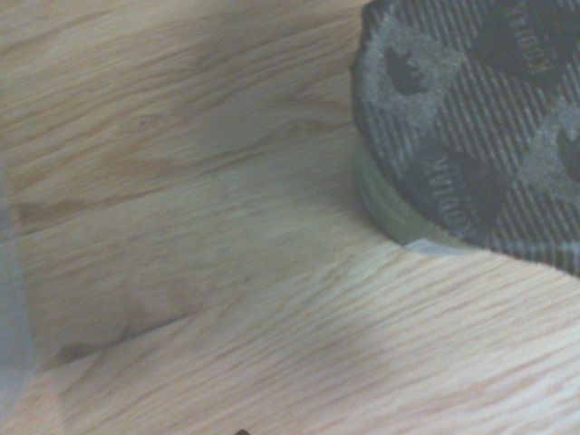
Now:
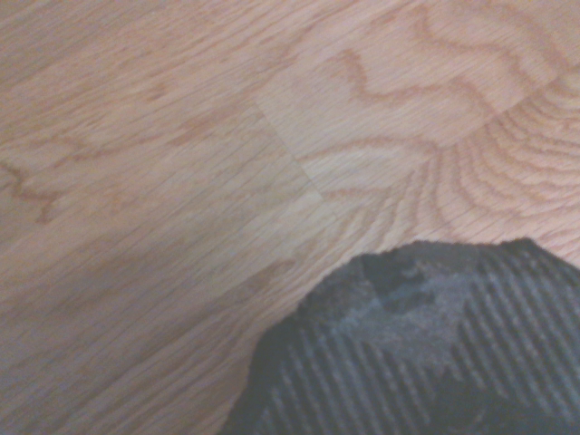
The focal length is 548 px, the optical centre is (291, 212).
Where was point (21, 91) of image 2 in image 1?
out of view
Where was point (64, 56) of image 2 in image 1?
out of view
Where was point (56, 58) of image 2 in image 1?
out of view
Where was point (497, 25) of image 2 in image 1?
out of view
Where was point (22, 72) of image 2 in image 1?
out of view
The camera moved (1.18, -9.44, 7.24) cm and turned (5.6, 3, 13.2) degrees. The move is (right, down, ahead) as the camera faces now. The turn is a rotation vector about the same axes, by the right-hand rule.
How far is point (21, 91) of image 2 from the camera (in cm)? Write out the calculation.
Same point in image 1: out of view, so can't triangulate
Depth by eye ≈ 21.5 cm
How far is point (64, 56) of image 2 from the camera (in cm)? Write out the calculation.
Same point in image 1: out of view, so can't triangulate
Depth by eye ≈ 22.1 cm
